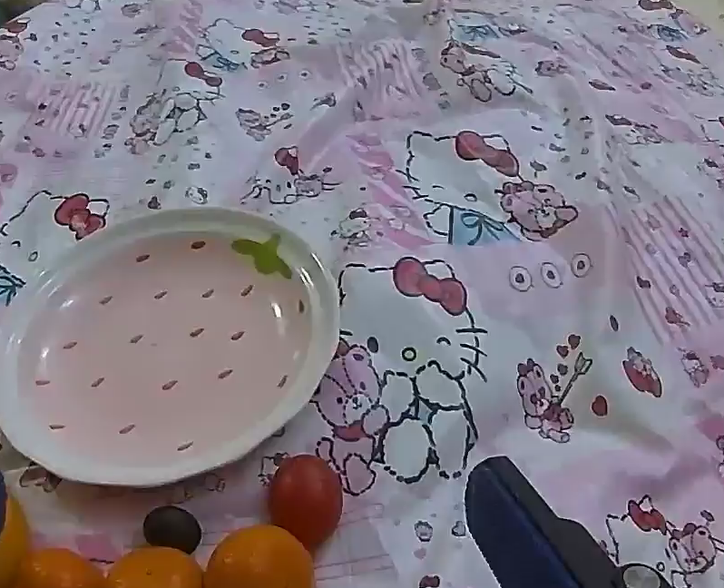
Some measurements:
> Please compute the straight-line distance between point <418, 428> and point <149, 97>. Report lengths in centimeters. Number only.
41.0
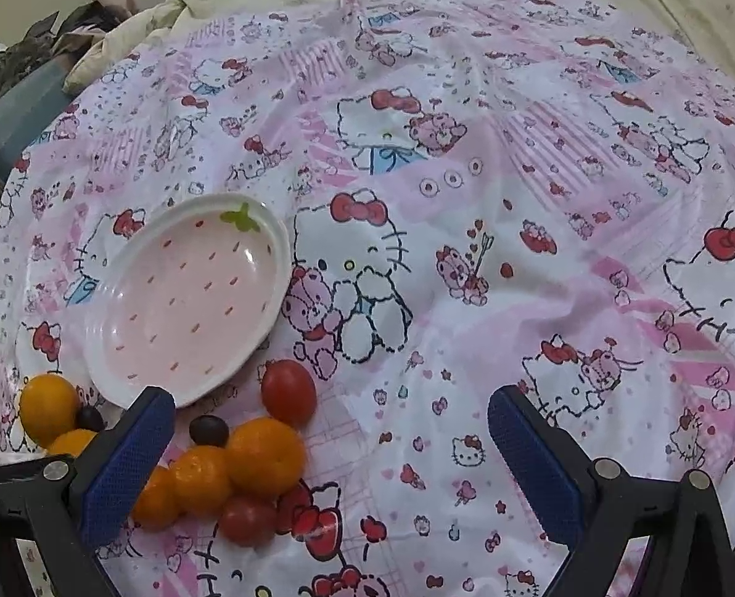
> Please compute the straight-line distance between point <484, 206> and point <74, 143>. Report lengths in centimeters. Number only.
57.5
